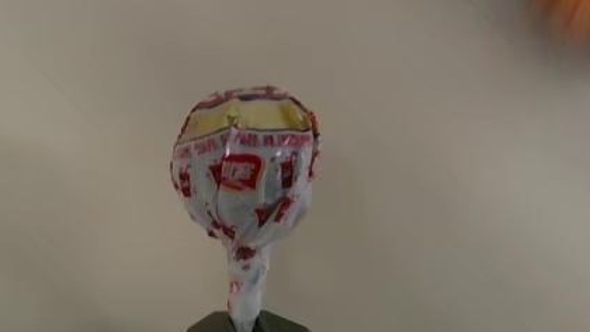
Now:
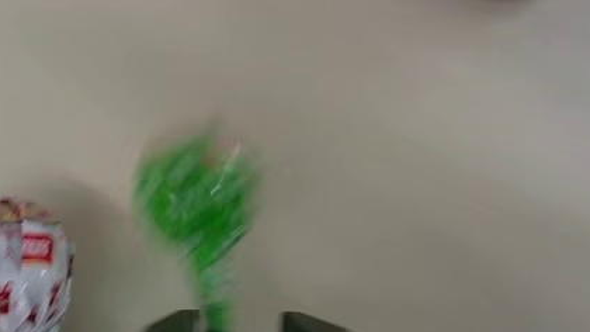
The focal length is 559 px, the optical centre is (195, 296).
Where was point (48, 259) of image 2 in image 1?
moved
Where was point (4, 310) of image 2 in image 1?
moved
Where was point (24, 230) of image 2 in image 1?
moved
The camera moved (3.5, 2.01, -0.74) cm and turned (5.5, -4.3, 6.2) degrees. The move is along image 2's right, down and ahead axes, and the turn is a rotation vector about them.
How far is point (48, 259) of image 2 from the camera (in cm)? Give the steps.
Match in image 1: it moved, so can't triangulate
Depth ≈ 11.5 cm
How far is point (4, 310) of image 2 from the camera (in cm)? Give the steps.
Match in image 1: it moved, so can't triangulate
Depth ≈ 11.3 cm
